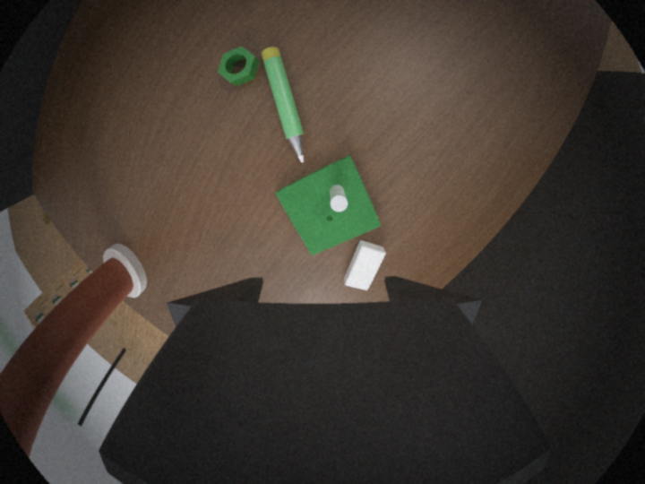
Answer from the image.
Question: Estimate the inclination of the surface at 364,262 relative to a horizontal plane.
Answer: 0 degrees

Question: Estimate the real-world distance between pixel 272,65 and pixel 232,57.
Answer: 4.2 cm

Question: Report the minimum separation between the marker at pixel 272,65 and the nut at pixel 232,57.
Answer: 0.5 cm

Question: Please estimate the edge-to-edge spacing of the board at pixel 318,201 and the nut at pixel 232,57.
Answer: 10.9 cm

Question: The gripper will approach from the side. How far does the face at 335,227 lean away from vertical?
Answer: 90 degrees

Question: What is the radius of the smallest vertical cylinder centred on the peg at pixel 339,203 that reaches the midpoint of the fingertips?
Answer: 3.1 cm

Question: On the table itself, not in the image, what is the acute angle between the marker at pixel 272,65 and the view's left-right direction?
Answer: 75 degrees

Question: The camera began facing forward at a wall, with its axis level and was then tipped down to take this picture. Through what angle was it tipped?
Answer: 64 degrees

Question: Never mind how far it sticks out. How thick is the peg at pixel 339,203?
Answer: 1.3 cm

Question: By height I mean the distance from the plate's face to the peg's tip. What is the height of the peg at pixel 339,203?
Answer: 4.1 cm

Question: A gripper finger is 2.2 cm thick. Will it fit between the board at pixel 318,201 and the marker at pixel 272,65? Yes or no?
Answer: no

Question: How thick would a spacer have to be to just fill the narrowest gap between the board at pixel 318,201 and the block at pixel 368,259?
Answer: 0.9 cm

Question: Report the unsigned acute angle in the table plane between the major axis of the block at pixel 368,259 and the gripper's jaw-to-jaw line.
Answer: 72 degrees

